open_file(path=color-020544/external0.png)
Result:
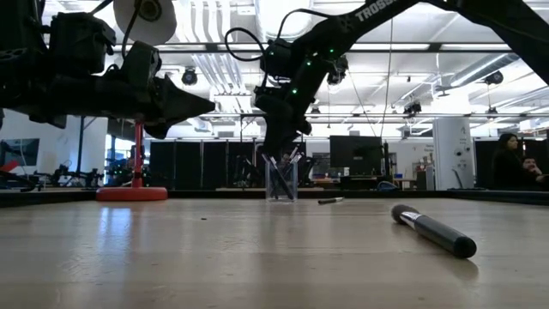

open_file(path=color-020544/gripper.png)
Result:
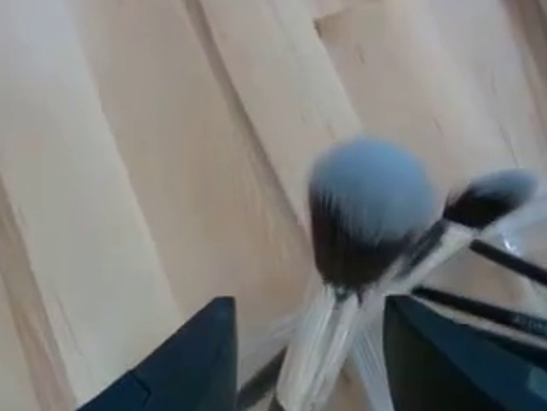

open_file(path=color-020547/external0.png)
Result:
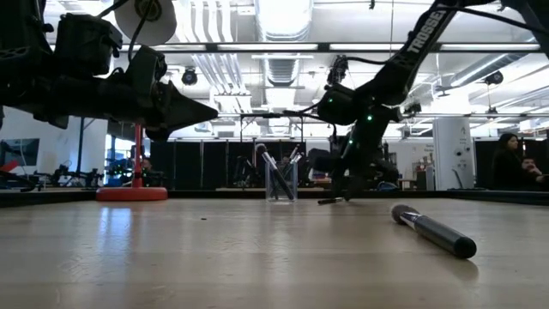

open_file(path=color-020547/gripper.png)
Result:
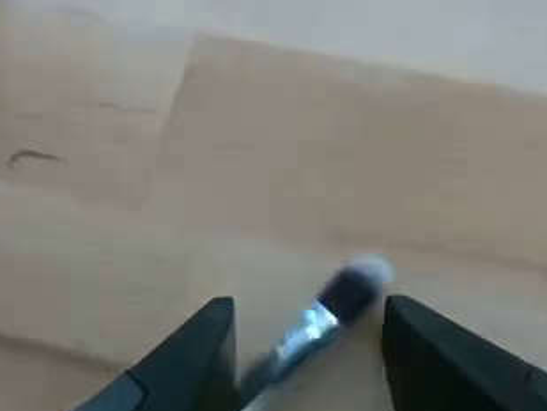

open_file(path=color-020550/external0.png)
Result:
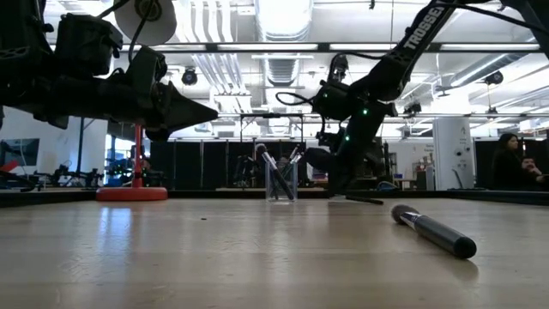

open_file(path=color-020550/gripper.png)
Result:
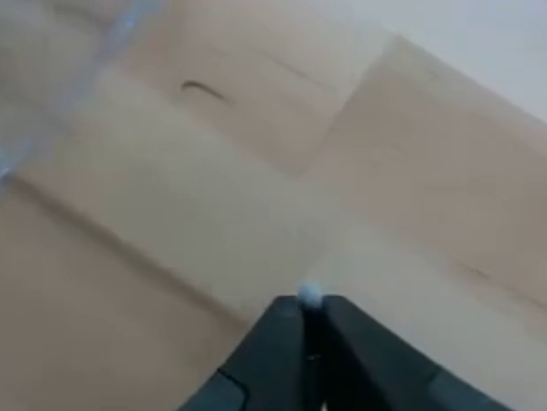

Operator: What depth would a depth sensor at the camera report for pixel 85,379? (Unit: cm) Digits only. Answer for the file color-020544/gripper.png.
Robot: 19.7
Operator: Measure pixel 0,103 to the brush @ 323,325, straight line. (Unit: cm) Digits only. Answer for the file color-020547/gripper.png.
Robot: 8.7
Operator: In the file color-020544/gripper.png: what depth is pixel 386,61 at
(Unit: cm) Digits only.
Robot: 22.4
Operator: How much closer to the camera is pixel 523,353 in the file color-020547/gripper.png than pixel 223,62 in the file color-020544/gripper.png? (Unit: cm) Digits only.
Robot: 11.7
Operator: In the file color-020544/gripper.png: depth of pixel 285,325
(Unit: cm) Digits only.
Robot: 20.3
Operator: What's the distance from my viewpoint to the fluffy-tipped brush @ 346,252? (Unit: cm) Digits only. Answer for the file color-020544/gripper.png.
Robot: 9.4
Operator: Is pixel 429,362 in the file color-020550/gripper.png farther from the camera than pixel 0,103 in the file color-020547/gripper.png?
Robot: nope
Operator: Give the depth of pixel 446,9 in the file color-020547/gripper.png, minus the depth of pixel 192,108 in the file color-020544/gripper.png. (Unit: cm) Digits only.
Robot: -9.4
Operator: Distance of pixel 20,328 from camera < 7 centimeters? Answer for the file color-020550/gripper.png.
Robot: nope
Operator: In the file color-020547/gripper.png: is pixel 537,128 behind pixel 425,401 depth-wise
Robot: yep
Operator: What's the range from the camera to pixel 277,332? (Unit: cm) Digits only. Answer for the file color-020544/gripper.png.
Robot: 20.2
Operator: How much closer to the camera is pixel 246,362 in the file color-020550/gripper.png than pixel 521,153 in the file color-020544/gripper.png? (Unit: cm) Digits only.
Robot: 14.1
